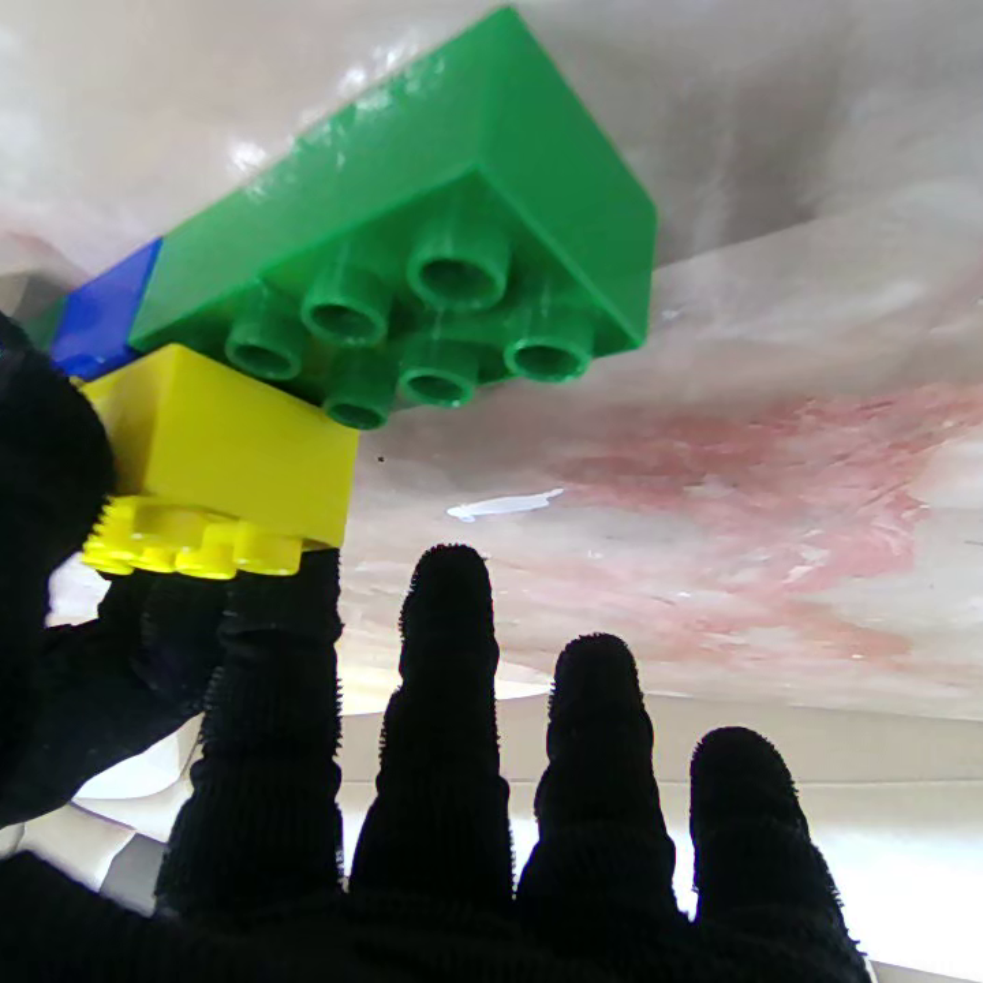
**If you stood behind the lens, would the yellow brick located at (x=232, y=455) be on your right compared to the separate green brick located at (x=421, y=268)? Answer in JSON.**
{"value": "no"}

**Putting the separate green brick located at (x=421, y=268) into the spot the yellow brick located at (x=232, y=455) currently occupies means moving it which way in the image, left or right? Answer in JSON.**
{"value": "left"}

